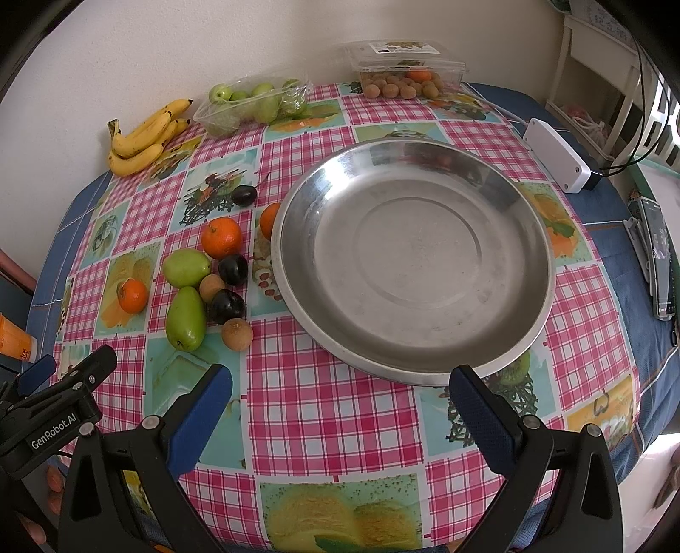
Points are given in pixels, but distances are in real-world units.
(1) Compute the norm of the vector from the spot at pixel <427, 306> to the spot at pixel <502, 290>. No need to be exact.
Solution: 3 in
(2) From where this photo was taken, how far away is the spot at pixel <516, 271>?
Options: 2 in | 3 in | 8 in
Solution: 8 in
(3) Figure out whether the spot at pixel <465, 356> or the spot at pixel <468, 120> is nearer the camera.
Options: the spot at pixel <468, 120> | the spot at pixel <465, 356>
Solution: the spot at pixel <465, 356>
(4) Between the spot at pixel <363, 346> and the spot at pixel <203, 222>, which is further from where the shot was taken?
Options: the spot at pixel <203, 222> | the spot at pixel <363, 346>
Solution: the spot at pixel <203, 222>
